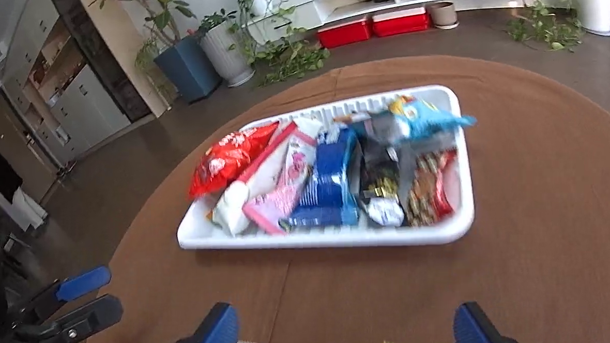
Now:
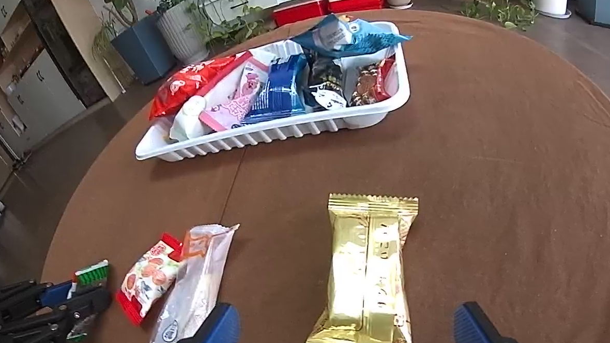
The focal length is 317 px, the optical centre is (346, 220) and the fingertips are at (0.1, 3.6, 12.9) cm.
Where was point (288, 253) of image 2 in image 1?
out of view
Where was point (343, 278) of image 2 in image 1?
out of view
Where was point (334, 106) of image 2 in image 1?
[390, 221]
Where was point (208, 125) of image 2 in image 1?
[252, 219]
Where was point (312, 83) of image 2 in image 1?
[365, 186]
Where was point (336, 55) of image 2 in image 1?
[391, 146]
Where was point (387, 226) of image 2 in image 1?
out of view
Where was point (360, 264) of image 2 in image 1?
out of view
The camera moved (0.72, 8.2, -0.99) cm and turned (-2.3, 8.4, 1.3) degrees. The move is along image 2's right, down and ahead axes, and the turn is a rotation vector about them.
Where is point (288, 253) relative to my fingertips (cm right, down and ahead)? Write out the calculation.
Same point in image 1: out of view, so can't triangulate
Estimated depth ≈ 20.0 cm
Right of the camera = (x - centre x) × depth / focal length = (288 - 346) × 20.0 / 317 = -3.7 cm
Down from the camera = (y - centre y) × depth / focal length = (253 - 220) × 20.0 / 317 = 2.1 cm
From the fingertips = (right, down, depth) - fingertips = (-3.7, 2.1, 20.0) - (0.1, 3.6, 12.9) = (-3.8, -1.5, 7.1) cm
Is that point where the fingertips would close? no
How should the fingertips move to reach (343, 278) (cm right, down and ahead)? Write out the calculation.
Same point in image 1: out of view, so can't triangulate
Estimated depth ≈ 15.8 cm
Right of the camera = (x - centre x) × depth / focal length = (343 - 346) × 15.8 / 317 = -0.1 cm
Down from the camera = (y - centre y) × depth / focal length = (278 - 220) × 15.8 / 317 = 2.9 cm
From the fingertips = (right, down, depth) - fingertips = (-0.1, 2.9, 15.8) - (0.1, 3.6, 12.9) = (-0.2, -0.7, 2.9) cm
Is that point where the fingertips would close? no
